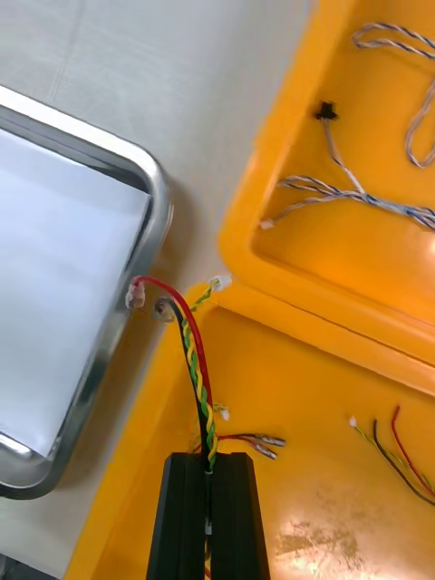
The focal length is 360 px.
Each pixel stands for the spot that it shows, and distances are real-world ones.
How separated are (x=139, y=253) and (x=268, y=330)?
10.4cm

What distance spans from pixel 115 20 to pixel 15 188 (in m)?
0.132

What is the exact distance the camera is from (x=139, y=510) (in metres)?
0.277

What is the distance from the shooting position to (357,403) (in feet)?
0.833

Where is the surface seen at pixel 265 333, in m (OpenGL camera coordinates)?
(0.040, -0.031, -0.252)

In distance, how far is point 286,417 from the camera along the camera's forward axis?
258 mm

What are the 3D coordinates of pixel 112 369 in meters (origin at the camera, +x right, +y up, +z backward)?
(-0.072, -0.059, -0.266)

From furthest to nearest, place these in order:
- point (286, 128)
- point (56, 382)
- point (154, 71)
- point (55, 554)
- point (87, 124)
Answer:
point (55, 554)
point (56, 382)
point (154, 71)
point (87, 124)
point (286, 128)

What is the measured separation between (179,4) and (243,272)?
18.8 centimetres

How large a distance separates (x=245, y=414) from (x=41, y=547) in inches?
8.18

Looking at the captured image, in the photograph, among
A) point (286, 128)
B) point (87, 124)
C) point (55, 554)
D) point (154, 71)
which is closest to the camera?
point (286, 128)

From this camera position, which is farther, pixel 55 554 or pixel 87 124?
pixel 55 554

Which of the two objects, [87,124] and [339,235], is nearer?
[87,124]

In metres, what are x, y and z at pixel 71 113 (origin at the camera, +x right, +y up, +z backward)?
(-0.096, 0.121, -0.244)

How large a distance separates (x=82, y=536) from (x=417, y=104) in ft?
1.106

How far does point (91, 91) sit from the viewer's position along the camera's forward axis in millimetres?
242

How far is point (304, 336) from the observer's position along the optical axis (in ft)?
0.609

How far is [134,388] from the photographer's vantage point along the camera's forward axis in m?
0.267

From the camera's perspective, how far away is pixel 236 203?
179mm

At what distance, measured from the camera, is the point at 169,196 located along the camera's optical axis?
0.710ft

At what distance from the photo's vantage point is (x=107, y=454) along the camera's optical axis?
275 mm

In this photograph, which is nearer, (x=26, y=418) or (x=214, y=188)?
(x=214, y=188)

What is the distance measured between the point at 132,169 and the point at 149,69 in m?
0.076
